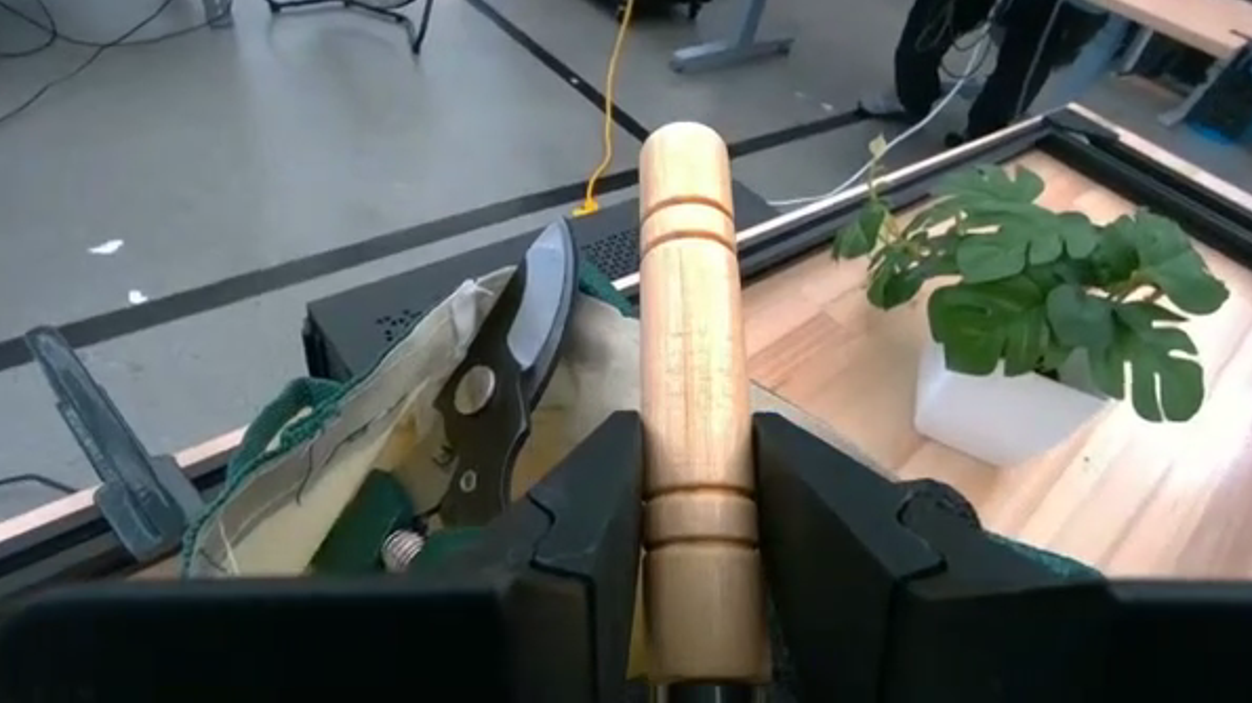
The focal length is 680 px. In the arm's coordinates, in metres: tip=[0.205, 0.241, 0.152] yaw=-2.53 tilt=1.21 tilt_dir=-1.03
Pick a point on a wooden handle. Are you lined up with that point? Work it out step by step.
Wooden handle: at (703, 563)
Where the gripper would land if it went straight down: (699, 449)
Gap right in the picture: about -0.002 m
Gap up in the picture: about -0.022 m
Picture right, in the arm's axes = (cos(yaw), sin(yaw)) = (cos(-2.53), sin(-2.53)) = (-0.819, -0.574)
Picture up, in the arm's axes = (-sin(yaw), cos(yaw)) = (0.574, -0.819)
Move = gap right * picture right + gap up * picture up = -0.002 * (-0.819, -0.574) + (-0.022) * (0.574, -0.819) = (-0.011, 0.019) m
New position = tip + move = (0.205, 0.241) + (-0.011, 0.019) = (0.194, 0.260) m
Length of the move = sqrt((-0.011)^2 + 0.019^2) = 0.022 m
Lined up (within 0.02 m)? 0.022 >= 0.02, so no
